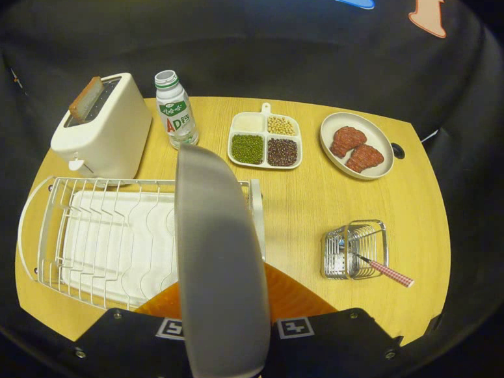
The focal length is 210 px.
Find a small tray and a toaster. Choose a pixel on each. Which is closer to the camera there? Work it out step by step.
Small tray: at (264, 114), depth ≈ 50.4 cm
Toaster: at (99, 138), depth ≈ 27.2 cm
Depths: 27.2 < 50.4
Answer: toaster
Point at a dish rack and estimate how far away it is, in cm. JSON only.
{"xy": [105, 254], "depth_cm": 31.3}
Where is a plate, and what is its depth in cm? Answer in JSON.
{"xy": [342, 119], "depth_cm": 50.6}
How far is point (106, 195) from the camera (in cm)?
37.1
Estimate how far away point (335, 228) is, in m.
0.379
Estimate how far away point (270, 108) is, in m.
0.538
